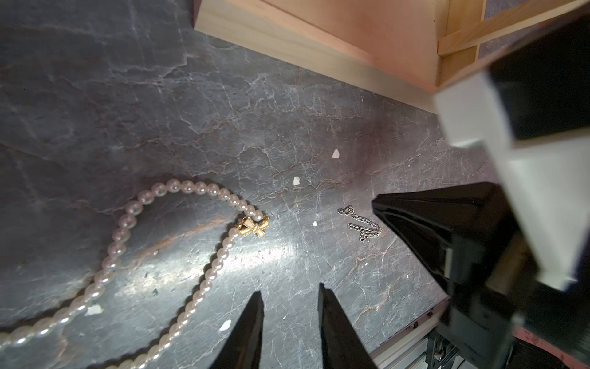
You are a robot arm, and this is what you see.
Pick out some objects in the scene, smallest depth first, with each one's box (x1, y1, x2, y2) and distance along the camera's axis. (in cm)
pearl necklace: [0, 179, 269, 369]; 15.5 cm
wooden box: [195, 0, 588, 113]; 22.4 cm

